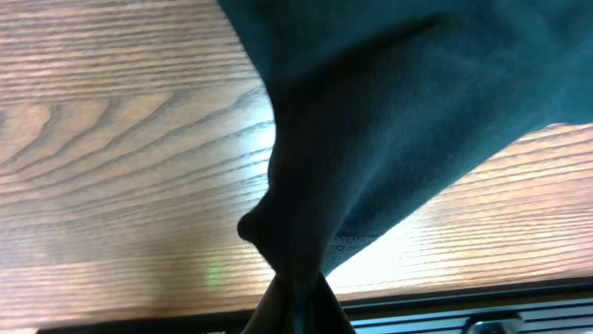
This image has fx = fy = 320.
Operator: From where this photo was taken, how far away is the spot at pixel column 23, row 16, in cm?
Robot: Somewhere near 14.0 cm.
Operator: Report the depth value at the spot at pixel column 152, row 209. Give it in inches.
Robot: I'd say 8.2 in.
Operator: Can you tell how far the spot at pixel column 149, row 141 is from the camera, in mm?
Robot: Looks like 179 mm.
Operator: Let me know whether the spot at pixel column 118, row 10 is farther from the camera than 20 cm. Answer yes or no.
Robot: No
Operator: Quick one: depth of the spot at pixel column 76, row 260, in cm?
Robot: About 23.6 cm from the camera.
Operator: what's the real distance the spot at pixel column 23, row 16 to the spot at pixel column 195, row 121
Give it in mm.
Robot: Just about 83 mm.
